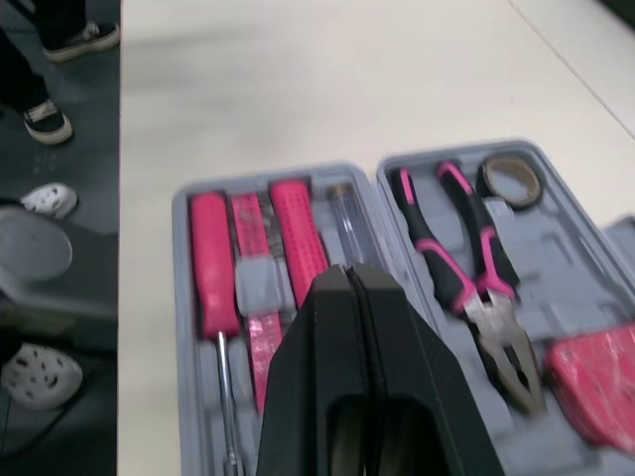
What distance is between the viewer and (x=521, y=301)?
0.689 ft

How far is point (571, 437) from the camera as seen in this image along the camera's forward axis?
18.2cm

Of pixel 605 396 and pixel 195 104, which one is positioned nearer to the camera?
pixel 605 396

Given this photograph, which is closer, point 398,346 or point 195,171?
point 398,346

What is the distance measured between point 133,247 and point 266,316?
100 millimetres

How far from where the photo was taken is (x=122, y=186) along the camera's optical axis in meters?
0.26

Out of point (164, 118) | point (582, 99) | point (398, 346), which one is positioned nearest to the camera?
point (398, 346)

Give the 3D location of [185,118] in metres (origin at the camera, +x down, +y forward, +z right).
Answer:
(-0.096, 0.301, -0.104)

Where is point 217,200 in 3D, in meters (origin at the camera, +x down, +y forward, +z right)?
(-0.023, 0.225, -0.058)

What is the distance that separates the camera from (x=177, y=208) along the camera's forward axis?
22.4 centimetres

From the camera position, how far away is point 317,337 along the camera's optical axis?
0.07 meters

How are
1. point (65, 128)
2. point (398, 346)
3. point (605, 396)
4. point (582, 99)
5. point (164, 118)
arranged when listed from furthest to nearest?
point (65, 128)
point (582, 99)
point (164, 118)
point (605, 396)
point (398, 346)

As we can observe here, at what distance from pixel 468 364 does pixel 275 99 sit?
0.25 metres

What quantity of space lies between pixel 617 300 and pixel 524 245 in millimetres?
57

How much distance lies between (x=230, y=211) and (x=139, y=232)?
0.06 metres

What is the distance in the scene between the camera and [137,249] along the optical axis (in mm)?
233

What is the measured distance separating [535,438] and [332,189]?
0.17 meters

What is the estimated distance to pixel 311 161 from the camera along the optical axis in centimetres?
28.4

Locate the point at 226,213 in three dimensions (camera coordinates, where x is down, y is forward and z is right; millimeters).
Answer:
(-16, 225, -53)

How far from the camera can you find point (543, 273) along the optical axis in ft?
0.74

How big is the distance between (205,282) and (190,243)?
0.03 metres

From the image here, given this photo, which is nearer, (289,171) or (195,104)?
(289,171)

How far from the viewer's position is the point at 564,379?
184 mm
